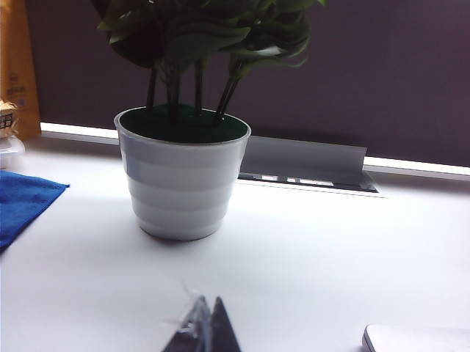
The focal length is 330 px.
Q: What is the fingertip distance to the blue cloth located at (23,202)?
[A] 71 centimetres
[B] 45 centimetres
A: [B]
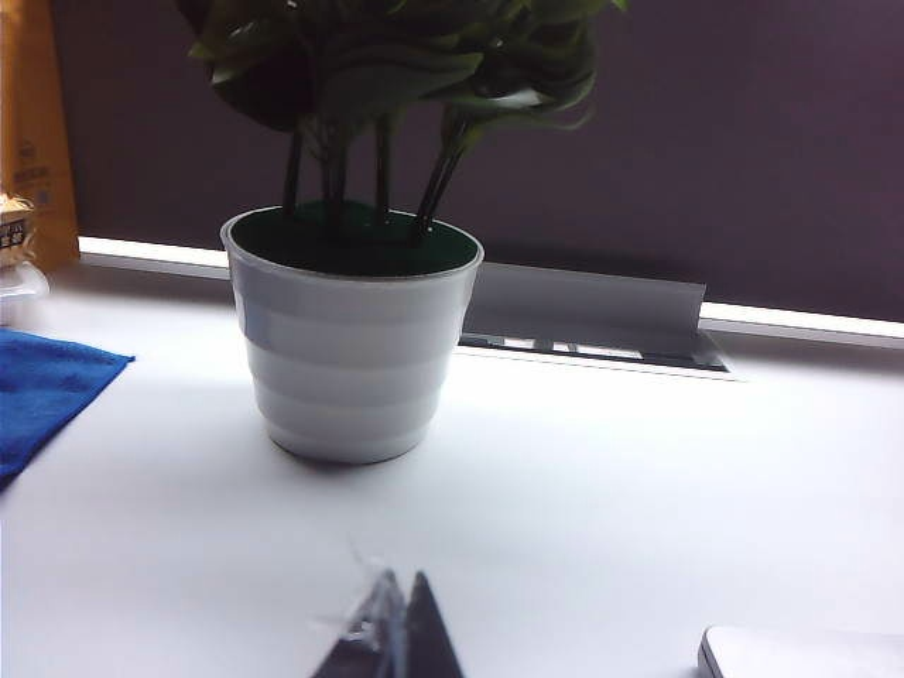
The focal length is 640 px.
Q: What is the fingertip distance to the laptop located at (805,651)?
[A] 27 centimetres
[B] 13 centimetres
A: [A]
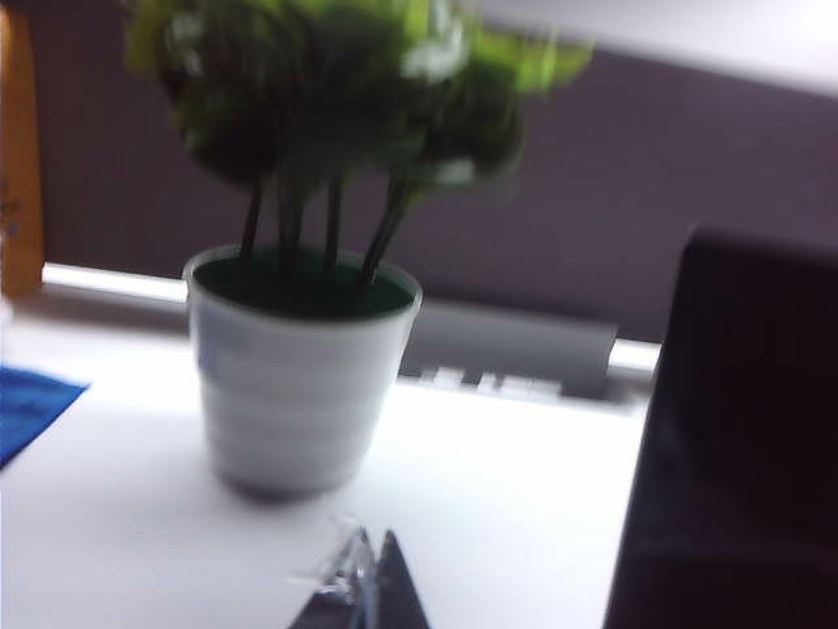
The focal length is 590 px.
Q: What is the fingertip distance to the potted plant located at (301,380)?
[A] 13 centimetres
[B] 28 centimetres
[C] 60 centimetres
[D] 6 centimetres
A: [B]
